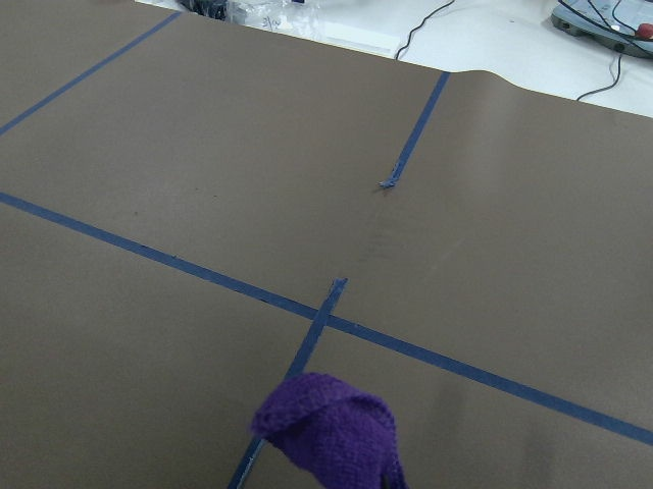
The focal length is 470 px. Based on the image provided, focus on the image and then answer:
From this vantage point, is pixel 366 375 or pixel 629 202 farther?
pixel 629 202

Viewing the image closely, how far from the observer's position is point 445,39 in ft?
2.90

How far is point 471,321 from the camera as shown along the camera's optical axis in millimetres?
359

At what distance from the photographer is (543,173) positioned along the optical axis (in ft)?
1.55

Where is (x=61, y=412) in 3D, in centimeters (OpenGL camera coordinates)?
(-17.2, -10.7, -30.7)

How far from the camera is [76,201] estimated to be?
0.43 metres

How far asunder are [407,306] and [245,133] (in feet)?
0.86

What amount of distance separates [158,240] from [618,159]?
46.3 centimetres

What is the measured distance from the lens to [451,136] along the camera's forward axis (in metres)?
0.51

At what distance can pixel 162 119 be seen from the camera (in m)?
0.52

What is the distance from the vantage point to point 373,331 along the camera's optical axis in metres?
0.35

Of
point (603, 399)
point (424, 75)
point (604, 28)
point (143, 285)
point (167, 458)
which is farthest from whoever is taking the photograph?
point (604, 28)

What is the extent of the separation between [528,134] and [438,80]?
135 mm

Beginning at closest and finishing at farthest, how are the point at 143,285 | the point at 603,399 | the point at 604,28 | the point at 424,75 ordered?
the point at 603,399 → the point at 143,285 → the point at 424,75 → the point at 604,28

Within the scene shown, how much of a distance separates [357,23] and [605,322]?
752mm

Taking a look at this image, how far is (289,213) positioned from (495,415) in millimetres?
233

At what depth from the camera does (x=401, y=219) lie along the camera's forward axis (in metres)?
0.43

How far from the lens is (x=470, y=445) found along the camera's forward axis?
0.982 ft

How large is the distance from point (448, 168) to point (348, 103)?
149 mm

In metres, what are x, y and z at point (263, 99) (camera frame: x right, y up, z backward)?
(-0.073, 0.171, -0.548)

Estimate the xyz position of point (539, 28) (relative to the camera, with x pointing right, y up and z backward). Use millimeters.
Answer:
(414, 429, -923)

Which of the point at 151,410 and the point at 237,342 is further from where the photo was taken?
the point at 237,342

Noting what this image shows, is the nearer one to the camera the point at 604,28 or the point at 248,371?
the point at 248,371
